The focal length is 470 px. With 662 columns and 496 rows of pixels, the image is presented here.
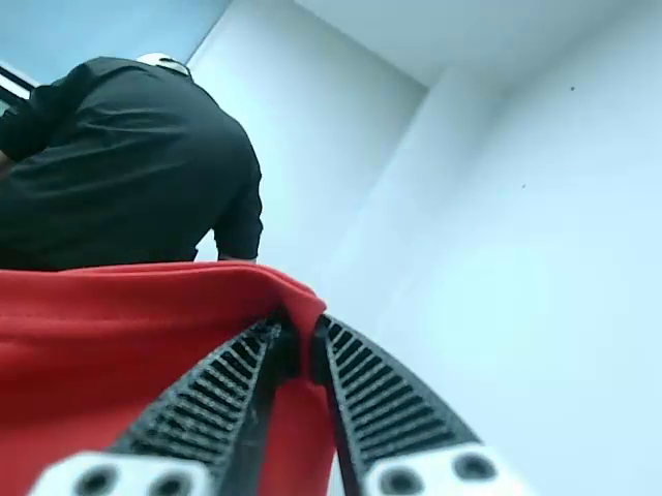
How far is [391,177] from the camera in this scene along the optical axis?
40.1 centimetres

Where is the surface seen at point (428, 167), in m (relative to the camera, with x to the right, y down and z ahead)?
(0.091, -0.065, 0.411)

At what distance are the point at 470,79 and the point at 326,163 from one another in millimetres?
152

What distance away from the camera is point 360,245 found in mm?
388

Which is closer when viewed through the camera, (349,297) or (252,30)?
(349,297)

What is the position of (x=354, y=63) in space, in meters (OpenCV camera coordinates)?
(0.029, -0.180, 0.474)

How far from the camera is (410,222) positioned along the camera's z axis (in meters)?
0.401

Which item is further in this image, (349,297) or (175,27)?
(175,27)

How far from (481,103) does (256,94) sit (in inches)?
8.32

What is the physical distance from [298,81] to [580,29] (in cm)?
24.4

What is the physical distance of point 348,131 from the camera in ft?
1.517

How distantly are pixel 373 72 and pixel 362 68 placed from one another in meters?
0.012

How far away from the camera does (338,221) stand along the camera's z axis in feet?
1.460

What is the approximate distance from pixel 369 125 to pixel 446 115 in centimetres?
7.9

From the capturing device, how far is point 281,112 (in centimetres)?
45.4

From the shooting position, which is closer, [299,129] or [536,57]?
[536,57]

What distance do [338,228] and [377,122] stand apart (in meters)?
0.116

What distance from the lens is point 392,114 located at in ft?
1.549

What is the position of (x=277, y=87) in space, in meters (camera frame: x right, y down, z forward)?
(-0.046, -0.151, 0.458)

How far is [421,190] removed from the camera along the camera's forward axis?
0.407m

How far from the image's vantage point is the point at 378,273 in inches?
15.33
